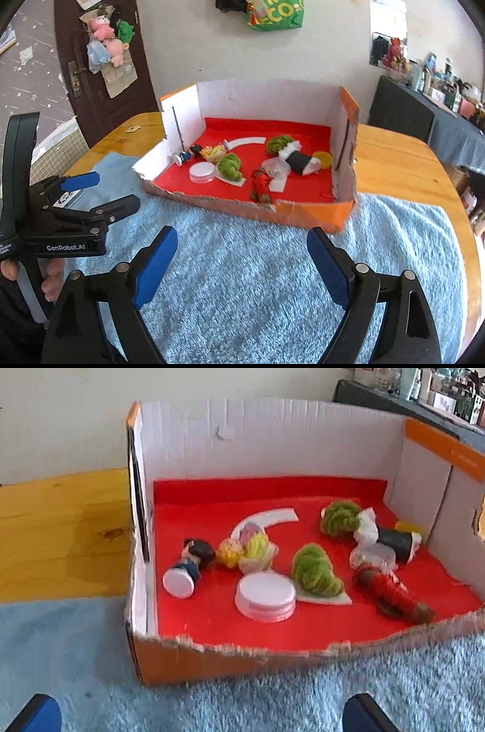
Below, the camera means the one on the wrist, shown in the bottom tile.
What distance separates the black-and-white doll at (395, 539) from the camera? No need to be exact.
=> Along the camera's viewing axis, the black-and-white doll at (395, 539) is 26 cm out.
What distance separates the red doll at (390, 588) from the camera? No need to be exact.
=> Along the camera's viewing axis, the red doll at (390, 588) is 22 cm out.
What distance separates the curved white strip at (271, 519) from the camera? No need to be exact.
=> Along the camera's viewing axis, the curved white strip at (271, 519) is 31 cm out.
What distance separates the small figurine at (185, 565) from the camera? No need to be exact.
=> Along the camera's viewing axis, the small figurine at (185, 565) is 23 cm out.
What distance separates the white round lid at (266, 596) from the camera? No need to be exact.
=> Along the camera's viewing axis, the white round lid at (266, 596) is 21 cm out.
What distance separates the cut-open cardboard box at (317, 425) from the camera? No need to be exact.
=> Along the camera's viewing axis, the cut-open cardboard box at (317, 425) is 29 cm out.
